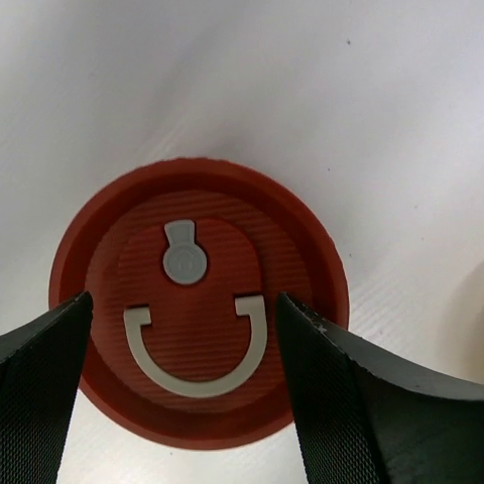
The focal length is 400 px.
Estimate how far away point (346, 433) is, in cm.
8.4
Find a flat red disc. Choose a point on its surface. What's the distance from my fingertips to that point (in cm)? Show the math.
Where the fingertips would meet: pixel (180, 299), depth ≈ 14.9 cm
Flat red disc: pixel (193, 192), depth ≈ 14.8 cm
Ahead = object depth - fingertip depth = 14.8 - 14.9 = -0.1 cm
Right of the fingertips ≈ 0.5 cm
Down from the fingertips ≈ -4.0 cm
Straight-line distance = sqrt(ahead^2 + right^2 + down^2) = sqrt((-0.1)^2 + 0.5^2 + (-4.0)^2) = 4.0 cm
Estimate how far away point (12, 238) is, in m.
0.22
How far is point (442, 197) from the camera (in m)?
0.19
